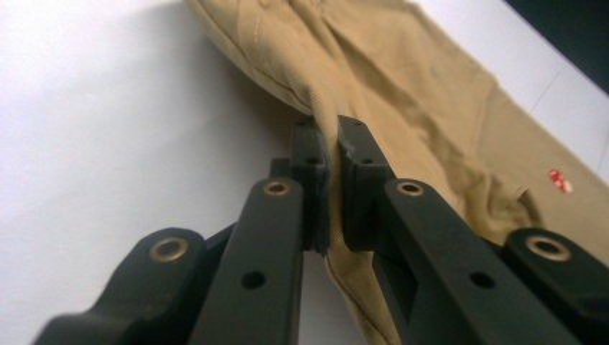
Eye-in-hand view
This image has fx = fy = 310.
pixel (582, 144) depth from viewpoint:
34.9 centimeters
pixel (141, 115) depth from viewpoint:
16.1 centimeters
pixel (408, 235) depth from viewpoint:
6.6 centimeters
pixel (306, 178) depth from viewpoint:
9.0 centimeters
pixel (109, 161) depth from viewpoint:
14.4 centimeters
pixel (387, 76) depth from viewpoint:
25.1 centimeters
